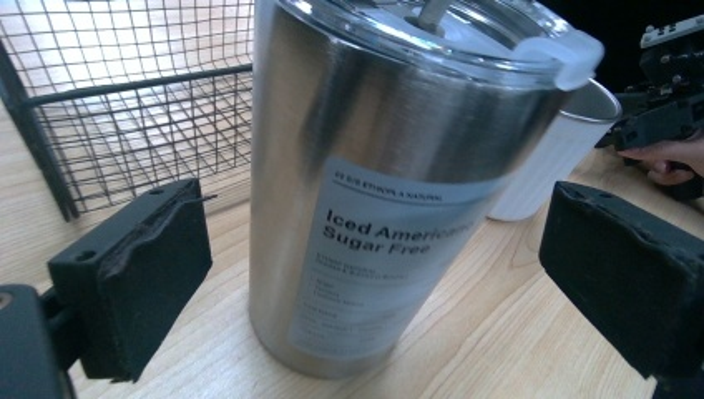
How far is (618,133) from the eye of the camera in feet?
1.03

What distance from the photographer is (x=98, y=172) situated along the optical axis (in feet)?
0.78

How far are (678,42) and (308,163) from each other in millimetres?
372

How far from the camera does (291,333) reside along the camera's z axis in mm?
151

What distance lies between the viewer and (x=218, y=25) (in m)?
0.43

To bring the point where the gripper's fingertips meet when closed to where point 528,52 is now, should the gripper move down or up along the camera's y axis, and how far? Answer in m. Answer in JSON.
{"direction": "up", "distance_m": 0.025}

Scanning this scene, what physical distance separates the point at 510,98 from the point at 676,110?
0.34 m

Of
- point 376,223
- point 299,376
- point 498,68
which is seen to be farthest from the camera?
point 299,376

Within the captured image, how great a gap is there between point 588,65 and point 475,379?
0.17 meters

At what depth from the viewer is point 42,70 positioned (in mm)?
298

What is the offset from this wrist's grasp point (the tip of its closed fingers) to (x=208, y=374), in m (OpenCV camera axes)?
(-0.072, 0.087, 0.061)

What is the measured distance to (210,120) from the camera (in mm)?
298

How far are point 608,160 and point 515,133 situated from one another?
0.39 m

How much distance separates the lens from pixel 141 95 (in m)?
0.30

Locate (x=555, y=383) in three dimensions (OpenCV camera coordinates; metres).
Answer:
(0.113, 0.102, 0.199)

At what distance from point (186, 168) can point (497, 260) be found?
0.757ft

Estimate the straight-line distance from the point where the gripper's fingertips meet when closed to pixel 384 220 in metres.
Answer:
0.02

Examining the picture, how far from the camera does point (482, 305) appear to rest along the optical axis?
226mm

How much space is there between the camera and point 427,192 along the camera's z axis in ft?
0.28

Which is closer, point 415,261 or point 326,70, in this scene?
point 326,70

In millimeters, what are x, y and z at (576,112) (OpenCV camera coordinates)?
(166, -65, 264)

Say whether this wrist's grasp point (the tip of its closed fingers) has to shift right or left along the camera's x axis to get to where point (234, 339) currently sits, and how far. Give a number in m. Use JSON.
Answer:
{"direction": "left", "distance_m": 0.064}

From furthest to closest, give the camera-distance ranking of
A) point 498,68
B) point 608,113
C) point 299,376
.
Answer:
point 608,113, point 299,376, point 498,68

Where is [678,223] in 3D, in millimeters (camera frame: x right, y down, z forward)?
(300, 22, 329)

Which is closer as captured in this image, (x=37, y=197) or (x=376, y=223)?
(x=376, y=223)

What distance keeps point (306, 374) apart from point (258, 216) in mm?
96
